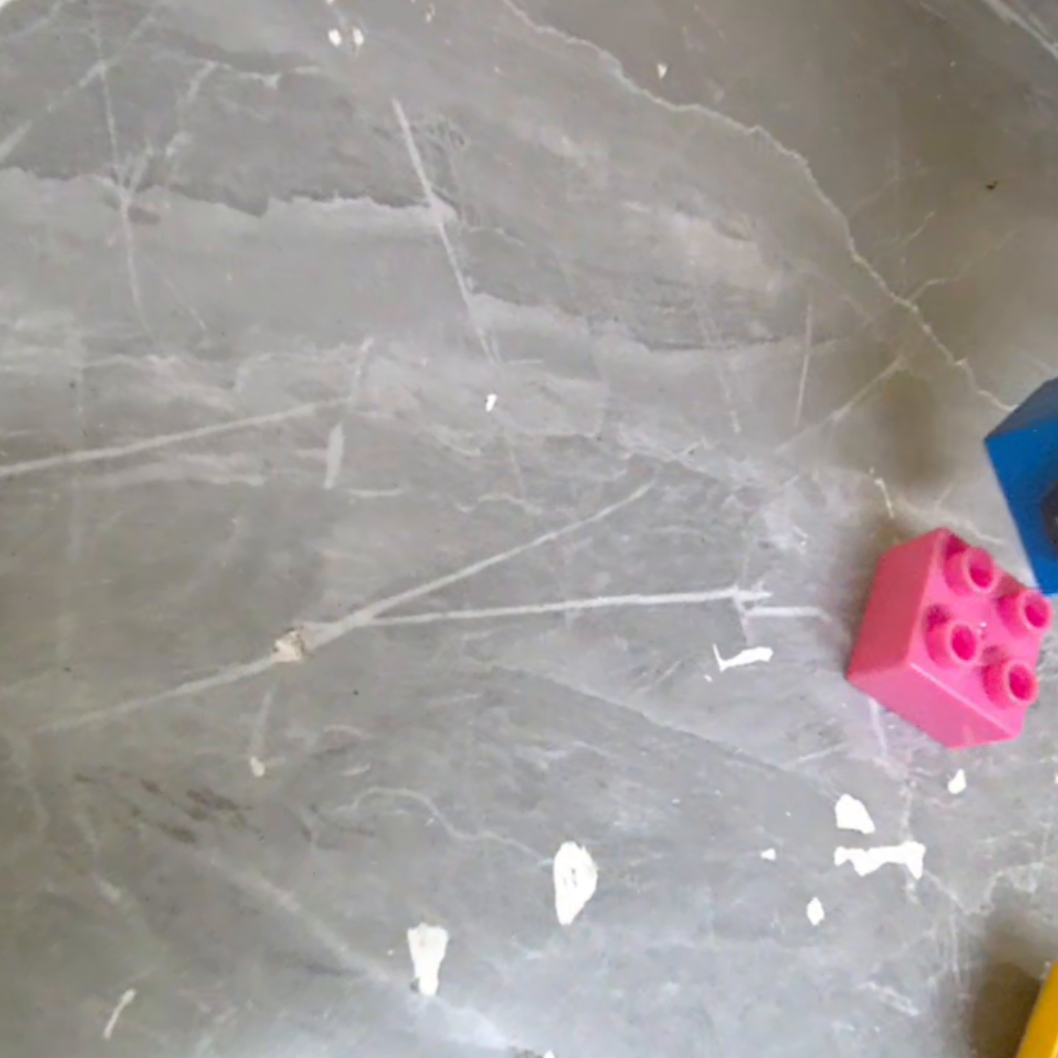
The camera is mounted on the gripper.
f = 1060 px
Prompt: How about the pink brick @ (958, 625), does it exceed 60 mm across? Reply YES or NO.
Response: NO

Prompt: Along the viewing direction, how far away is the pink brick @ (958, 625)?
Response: 21.1 cm

